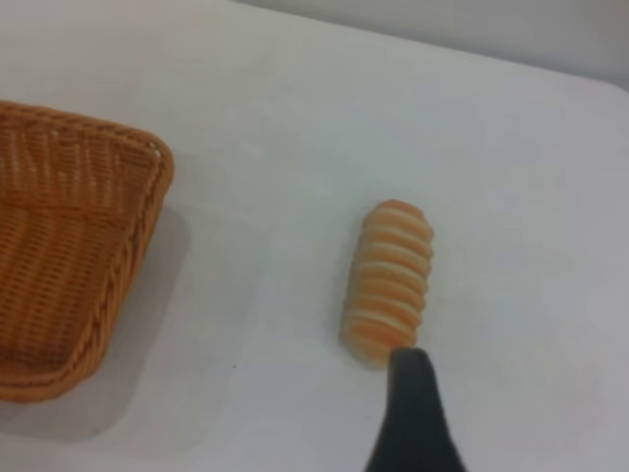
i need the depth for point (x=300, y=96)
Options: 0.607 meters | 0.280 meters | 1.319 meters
0.607 meters
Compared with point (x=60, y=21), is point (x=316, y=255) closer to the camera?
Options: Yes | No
Yes
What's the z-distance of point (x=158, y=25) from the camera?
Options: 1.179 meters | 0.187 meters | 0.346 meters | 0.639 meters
0.639 meters
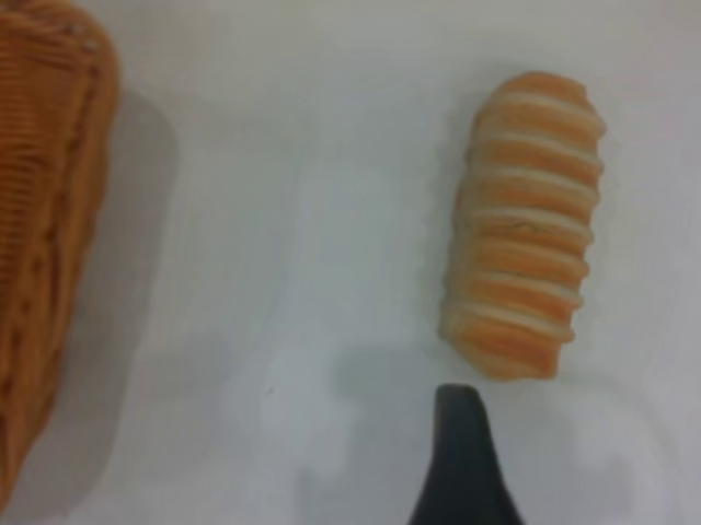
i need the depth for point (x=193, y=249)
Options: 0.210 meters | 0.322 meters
0.322 meters
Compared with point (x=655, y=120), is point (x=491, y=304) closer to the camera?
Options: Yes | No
Yes
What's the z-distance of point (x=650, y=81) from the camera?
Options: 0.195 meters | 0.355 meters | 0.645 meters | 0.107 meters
0.355 meters
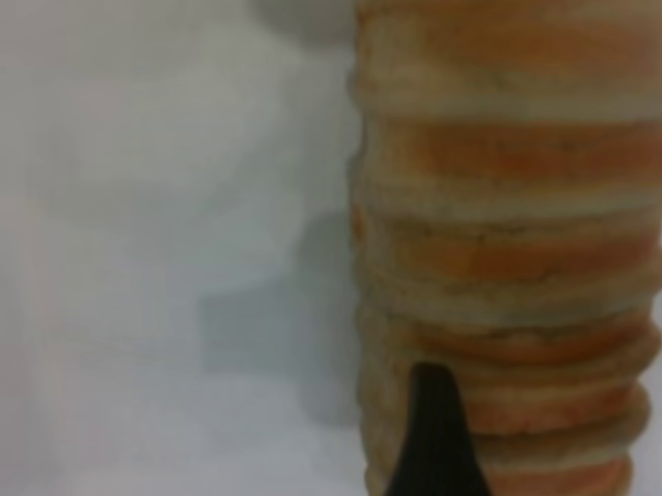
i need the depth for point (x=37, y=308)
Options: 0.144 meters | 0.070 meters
0.144 meters
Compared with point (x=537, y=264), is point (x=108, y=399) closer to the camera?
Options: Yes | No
No
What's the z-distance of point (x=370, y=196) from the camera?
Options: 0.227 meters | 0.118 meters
0.118 meters
